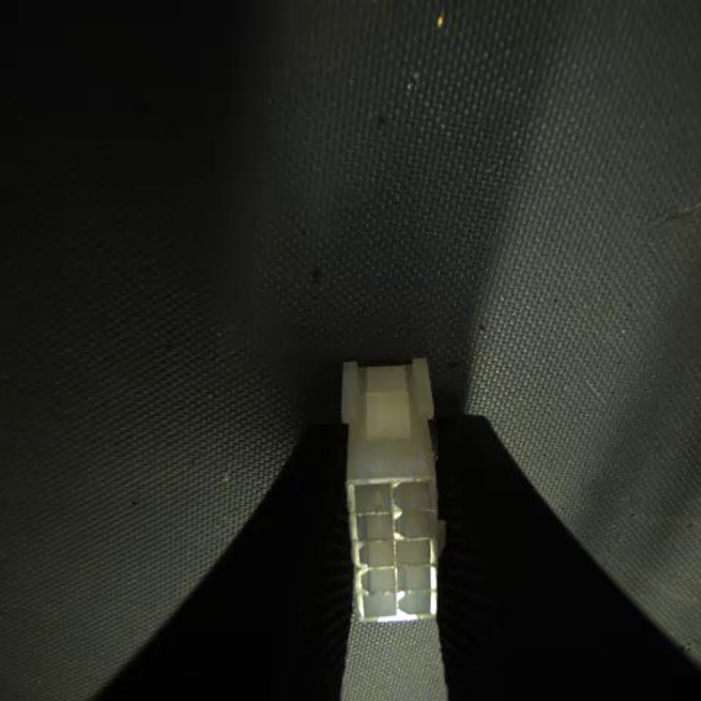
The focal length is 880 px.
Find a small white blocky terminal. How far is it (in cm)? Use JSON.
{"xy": [386, 400], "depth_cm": 12.1}
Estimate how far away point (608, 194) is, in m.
0.122
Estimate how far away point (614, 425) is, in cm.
14.5
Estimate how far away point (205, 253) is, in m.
0.117
